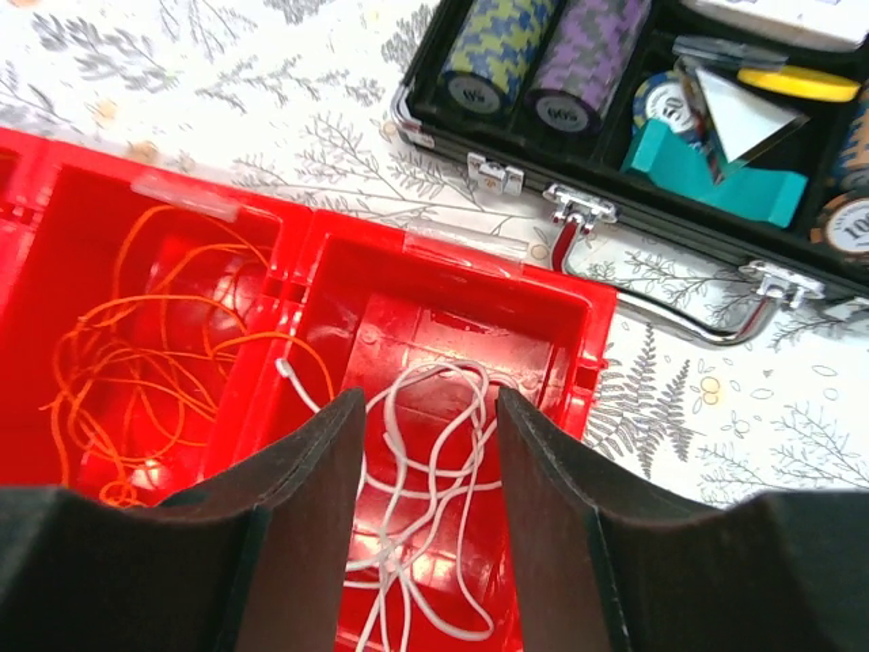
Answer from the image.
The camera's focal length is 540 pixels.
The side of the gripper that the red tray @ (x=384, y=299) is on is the left.
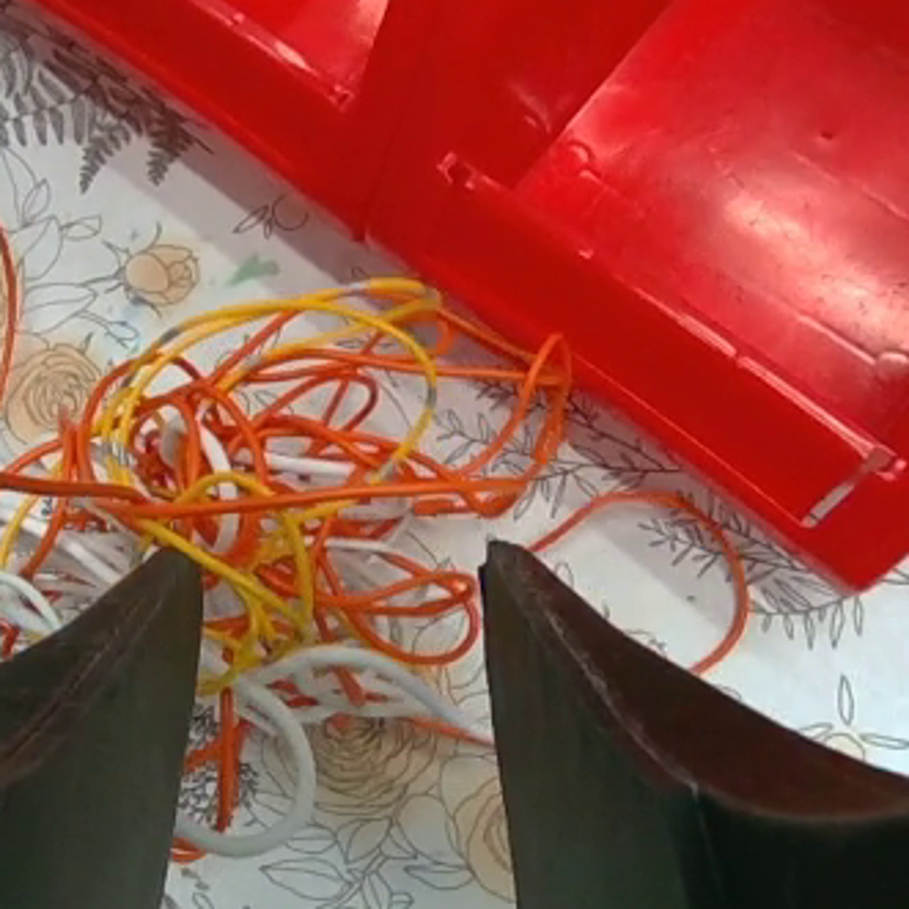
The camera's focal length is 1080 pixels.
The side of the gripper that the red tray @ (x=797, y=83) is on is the right.
